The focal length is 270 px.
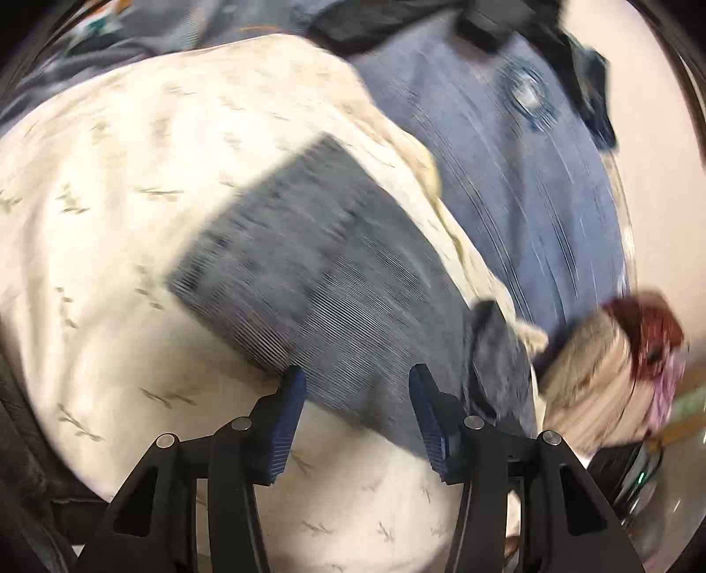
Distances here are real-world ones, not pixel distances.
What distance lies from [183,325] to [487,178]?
562mm

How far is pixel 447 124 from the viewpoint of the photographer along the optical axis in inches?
17.16

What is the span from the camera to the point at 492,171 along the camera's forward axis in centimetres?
46.7

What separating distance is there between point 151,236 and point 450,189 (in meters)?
0.508

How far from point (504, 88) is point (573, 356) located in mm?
605

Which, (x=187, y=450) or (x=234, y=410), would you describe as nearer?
(x=187, y=450)

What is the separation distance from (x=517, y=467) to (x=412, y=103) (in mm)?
550

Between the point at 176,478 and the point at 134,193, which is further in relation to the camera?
the point at 134,193

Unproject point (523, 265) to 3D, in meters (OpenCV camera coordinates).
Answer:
(0.386, -0.070, 0.546)

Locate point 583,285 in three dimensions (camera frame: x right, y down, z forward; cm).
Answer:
(64.3, -3.0, 57.8)

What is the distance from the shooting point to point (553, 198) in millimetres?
481

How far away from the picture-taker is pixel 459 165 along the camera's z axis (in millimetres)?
469

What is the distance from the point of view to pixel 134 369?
0.092 m

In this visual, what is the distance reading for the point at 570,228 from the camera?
510mm

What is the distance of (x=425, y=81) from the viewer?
1.300 feet

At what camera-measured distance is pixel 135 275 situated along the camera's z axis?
10.4 cm
